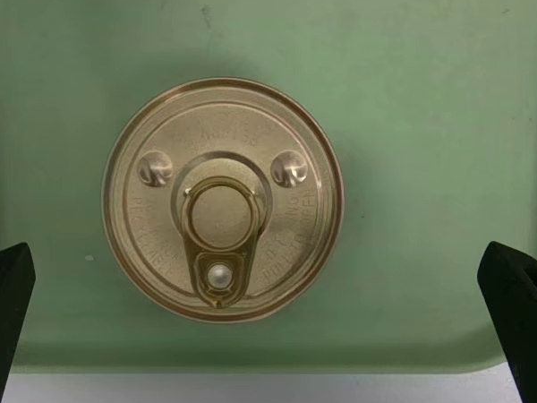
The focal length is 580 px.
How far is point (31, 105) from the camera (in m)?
0.196
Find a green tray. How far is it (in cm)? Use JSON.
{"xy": [428, 51], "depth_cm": 17.7}
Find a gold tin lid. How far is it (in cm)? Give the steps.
Position in the image: (221, 178)
Edges: (222, 78), (222, 321)
Span in pixels = 321 − 78 = 243 px
Real span ≈ 6.7 cm
Distance from the camera = focal length × real span ÷ span in pixels = 580 × 6.7 ÷ 243 = 16.0 cm
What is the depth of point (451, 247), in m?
0.187
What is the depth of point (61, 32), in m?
0.190
